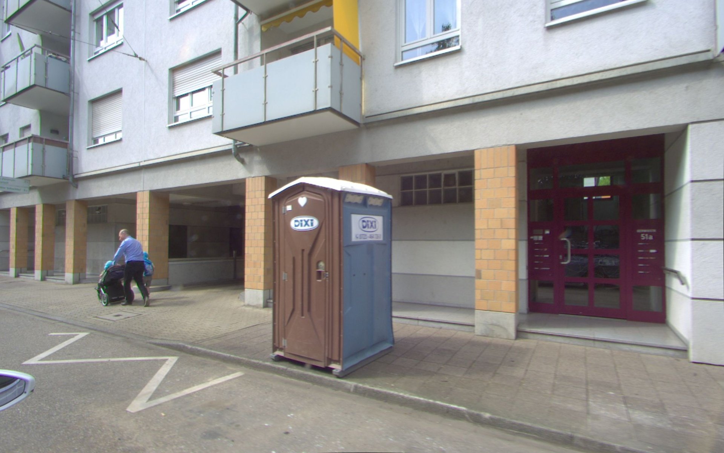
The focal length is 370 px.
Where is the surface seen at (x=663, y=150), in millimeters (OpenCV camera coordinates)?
(4767, -1258, 5862)

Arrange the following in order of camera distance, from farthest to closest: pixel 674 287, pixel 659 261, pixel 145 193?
pixel 145 193 > pixel 659 261 > pixel 674 287

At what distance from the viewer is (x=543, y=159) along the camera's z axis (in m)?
6.75

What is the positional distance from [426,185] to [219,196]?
25.6 feet

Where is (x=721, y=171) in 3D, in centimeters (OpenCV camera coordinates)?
(424, -70, 437)

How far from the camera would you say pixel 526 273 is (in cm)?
664

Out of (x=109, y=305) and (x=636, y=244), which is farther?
(x=109, y=305)

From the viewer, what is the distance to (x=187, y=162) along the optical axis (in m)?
9.63

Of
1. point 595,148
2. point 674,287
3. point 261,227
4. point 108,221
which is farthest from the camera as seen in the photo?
point 108,221

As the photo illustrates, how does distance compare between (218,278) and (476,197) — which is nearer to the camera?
(476,197)

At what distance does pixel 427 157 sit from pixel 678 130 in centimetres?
334

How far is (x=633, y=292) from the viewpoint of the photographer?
6.03 m

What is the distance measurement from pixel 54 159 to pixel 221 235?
7028 mm

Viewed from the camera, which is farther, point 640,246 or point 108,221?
point 108,221

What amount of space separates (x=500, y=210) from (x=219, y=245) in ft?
50.0

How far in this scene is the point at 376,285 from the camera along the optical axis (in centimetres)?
464

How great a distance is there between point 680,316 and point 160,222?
11782mm

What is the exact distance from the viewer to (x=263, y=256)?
8.17 metres

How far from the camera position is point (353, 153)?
702cm

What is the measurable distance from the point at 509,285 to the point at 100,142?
13686mm

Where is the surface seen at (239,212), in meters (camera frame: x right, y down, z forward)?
(-5.94, -0.98, 17.93)

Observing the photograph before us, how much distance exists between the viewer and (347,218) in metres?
4.17

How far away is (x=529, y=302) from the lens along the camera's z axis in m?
6.76
